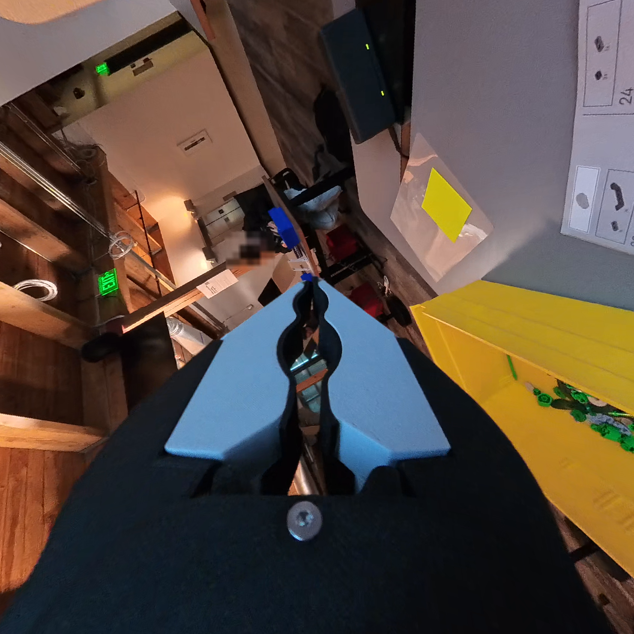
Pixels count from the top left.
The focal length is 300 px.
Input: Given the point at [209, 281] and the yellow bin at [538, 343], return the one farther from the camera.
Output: point at [209, 281]
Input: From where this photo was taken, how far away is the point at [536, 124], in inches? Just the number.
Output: 9.3
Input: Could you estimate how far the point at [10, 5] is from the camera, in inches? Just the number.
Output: 8.9
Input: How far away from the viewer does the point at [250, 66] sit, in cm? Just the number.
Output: 393.9
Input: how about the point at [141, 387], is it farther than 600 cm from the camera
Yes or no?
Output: No
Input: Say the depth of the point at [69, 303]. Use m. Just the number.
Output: 3.751
